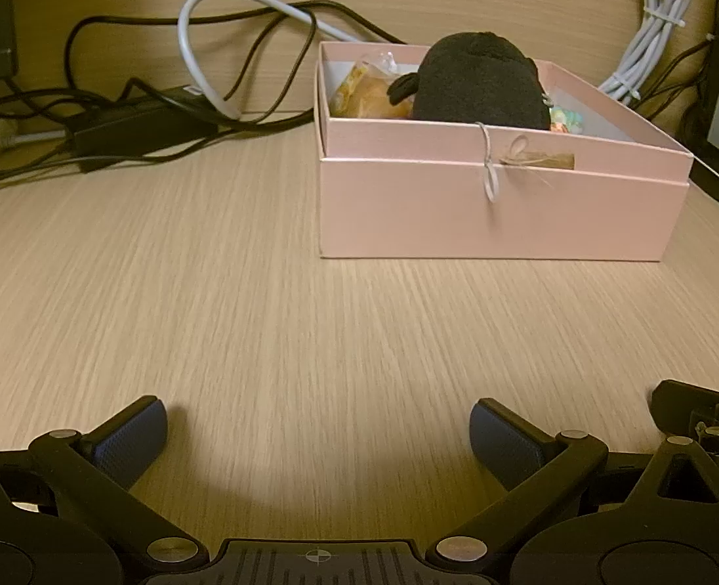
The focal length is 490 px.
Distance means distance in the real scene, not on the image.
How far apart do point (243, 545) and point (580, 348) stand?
6.98 inches

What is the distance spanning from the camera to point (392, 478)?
150mm

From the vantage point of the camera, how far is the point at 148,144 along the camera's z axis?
32.8 cm

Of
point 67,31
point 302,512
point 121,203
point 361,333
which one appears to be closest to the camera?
point 302,512

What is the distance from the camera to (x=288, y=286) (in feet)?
0.726

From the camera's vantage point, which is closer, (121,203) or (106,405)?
(106,405)

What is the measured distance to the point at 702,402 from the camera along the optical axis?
0.135m

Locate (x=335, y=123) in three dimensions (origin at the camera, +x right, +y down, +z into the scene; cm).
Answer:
(-0.9, -6.9, 19.6)

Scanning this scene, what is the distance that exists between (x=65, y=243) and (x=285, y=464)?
18.5 centimetres

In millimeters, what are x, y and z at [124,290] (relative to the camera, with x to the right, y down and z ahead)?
(-109, -1, 213)

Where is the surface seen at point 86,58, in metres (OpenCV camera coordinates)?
(-0.230, -0.202, 0.345)

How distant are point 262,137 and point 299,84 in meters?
0.070

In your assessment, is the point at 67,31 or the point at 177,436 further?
the point at 67,31

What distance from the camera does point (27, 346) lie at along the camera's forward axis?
180mm

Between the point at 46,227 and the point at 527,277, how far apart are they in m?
0.272

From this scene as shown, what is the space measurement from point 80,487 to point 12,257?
0.720 feet

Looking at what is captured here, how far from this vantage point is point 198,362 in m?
0.183

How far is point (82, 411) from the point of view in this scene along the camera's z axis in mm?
158

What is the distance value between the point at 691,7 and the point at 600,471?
48.0 cm

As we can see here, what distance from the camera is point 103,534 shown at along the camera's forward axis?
0.064m

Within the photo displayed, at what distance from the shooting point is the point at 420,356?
0.632ft

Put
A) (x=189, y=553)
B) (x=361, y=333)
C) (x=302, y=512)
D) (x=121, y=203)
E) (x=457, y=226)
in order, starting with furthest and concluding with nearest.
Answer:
(x=121, y=203) → (x=457, y=226) → (x=361, y=333) → (x=302, y=512) → (x=189, y=553)

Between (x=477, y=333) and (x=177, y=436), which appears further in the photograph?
(x=477, y=333)
